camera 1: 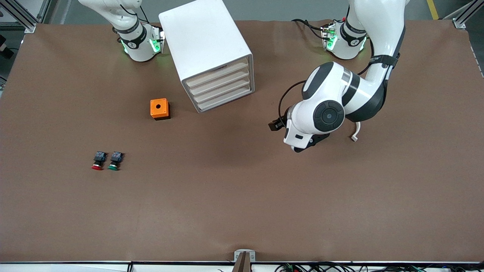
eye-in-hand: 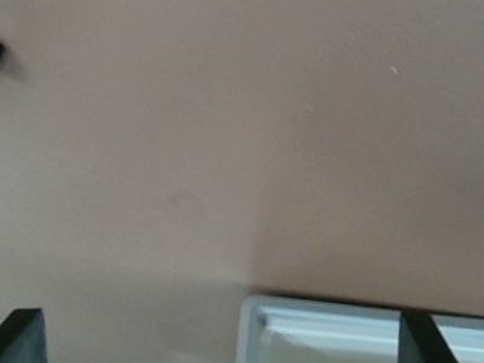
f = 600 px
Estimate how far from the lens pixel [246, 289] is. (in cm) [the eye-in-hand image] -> Roughly 50.7 cm.
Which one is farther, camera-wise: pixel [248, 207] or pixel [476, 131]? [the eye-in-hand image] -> pixel [248, 207]
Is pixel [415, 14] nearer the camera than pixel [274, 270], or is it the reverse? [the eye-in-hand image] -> Looks like pixel [415, 14].
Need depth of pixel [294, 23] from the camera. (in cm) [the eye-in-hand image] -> Roughly 35.1 cm.
